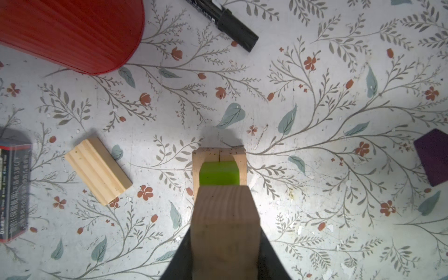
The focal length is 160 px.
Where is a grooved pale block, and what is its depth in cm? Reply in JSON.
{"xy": [98, 170], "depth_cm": 15.5}
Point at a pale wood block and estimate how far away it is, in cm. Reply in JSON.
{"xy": [224, 208], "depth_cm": 7.2}
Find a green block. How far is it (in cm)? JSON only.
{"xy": [219, 173], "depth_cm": 11.4}
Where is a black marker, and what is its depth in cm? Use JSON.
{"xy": [228, 21], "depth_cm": 14.3}
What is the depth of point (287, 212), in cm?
18.1
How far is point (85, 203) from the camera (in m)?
0.173
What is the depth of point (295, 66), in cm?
16.3
